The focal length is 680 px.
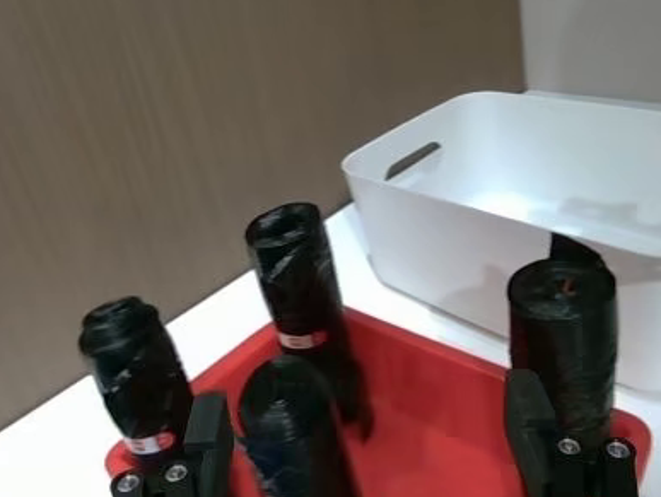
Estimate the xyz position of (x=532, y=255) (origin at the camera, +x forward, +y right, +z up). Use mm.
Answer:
(431, 129, -4)

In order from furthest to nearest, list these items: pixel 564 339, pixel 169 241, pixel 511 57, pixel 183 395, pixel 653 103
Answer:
pixel 511 57 > pixel 653 103 > pixel 169 241 > pixel 183 395 > pixel 564 339

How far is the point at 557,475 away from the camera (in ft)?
0.512

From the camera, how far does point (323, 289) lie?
0.394m

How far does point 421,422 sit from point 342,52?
0.395 meters

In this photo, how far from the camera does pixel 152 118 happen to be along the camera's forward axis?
0.555 meters

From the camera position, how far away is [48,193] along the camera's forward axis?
0.510 meters

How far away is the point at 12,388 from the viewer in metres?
0.534

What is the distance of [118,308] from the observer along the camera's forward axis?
341mm

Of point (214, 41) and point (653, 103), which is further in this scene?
point (653, 103)

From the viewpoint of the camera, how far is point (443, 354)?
409mm

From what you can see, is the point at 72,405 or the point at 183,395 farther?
the point at 72,405

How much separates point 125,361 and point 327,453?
0.120 metres

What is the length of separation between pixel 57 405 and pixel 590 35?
0.736 meters

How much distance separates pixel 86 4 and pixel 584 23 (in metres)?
0.623

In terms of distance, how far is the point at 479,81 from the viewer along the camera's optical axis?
2.824 feet

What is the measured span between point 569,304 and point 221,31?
418mm

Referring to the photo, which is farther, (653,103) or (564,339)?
(653,103)

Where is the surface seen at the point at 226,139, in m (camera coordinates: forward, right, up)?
(0.612, -0.095, 0.101)

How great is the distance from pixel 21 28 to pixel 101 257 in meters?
0.189

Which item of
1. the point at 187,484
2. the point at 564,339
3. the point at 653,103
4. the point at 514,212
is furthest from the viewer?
the point at 653,103

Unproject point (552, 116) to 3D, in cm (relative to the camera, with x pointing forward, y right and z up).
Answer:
(59.8, 20.1, 11.9)

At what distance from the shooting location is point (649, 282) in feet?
1.237
